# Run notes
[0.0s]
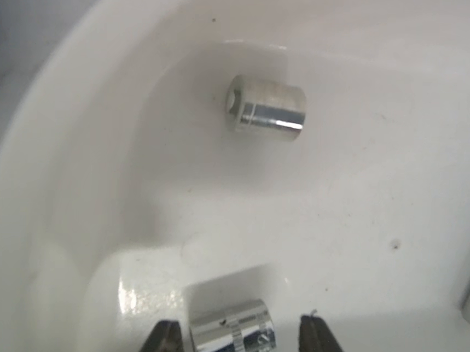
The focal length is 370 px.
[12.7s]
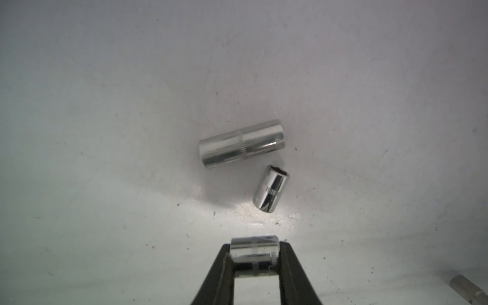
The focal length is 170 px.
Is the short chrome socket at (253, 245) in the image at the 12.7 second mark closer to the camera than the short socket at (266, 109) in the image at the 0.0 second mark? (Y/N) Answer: Y
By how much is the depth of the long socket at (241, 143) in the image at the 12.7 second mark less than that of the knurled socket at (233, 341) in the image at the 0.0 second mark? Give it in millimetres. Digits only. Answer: 23
